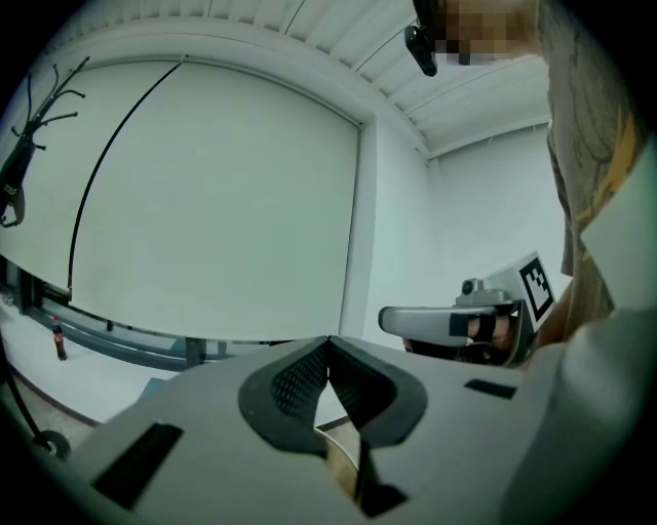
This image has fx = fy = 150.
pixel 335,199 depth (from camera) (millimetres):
1056
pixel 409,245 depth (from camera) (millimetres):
1193
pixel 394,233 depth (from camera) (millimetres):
1090
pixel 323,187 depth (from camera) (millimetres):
1008
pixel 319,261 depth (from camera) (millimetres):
984
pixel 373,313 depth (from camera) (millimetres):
945
